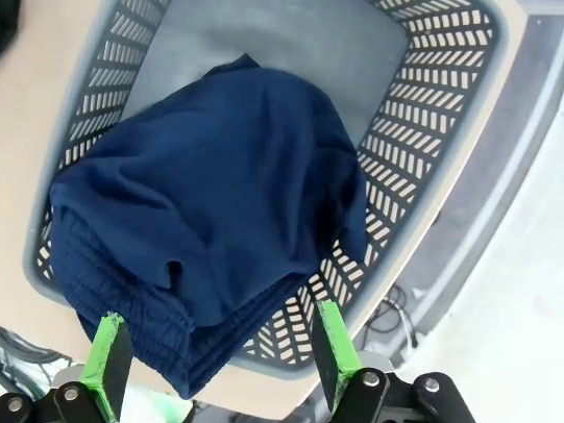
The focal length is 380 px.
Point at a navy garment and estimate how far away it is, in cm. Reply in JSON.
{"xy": [213, 201], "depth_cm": 23.5}
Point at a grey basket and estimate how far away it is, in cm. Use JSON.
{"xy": [454, 30], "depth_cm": 21.3}
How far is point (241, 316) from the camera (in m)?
0.261
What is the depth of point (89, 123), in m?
0.232
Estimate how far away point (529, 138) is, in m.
1.190
